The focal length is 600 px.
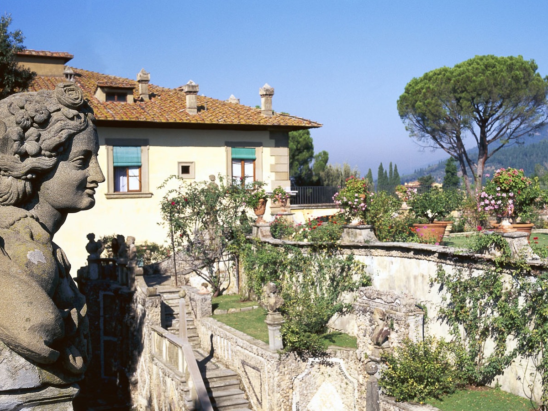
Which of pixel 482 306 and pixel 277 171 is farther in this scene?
pixel 277 171

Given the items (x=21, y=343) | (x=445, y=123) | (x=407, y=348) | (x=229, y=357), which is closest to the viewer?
(x=21, y=343)

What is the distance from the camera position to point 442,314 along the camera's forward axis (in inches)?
432

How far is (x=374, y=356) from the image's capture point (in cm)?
994

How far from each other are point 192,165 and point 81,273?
24.0 ft

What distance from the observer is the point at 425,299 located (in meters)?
11.4

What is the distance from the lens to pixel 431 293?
11267 mm

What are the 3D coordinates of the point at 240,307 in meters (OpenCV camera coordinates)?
(-0.87, 2.63, 15.49)

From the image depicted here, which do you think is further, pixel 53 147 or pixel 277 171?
pixel 277 171

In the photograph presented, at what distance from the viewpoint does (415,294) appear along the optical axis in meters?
11.7

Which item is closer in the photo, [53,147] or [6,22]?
[53,147]

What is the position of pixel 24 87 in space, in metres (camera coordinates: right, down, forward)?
(-5.84, -2.76, 14.14)

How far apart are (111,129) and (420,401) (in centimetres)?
1419

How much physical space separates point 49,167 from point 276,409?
32.1ft

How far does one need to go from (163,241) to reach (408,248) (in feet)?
34.8

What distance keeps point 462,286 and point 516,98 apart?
96.1ft

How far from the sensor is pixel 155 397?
11725 mm

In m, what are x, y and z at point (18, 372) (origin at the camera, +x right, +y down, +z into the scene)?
(-1.05, 0.69, 2.49)

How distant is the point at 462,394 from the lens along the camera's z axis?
9.55 m

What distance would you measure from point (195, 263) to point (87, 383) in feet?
14.9

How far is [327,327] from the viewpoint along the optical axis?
44.1 ft

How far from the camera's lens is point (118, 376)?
539 inches

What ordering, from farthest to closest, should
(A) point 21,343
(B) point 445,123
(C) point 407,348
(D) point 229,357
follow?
(B) point 445,123, (D) point 229,357, (C) point 407,348, (A) point 21,343
